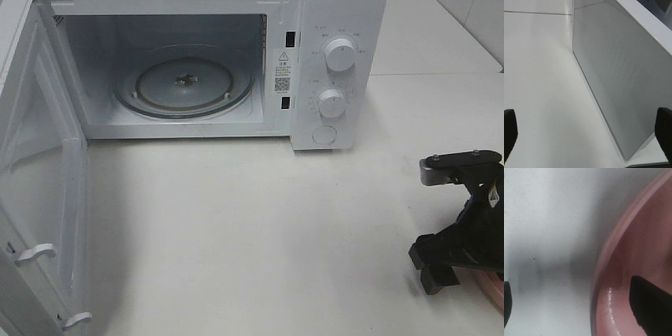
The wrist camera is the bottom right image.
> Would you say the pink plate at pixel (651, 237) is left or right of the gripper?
Right
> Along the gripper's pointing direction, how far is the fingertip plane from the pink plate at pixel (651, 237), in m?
0.008m
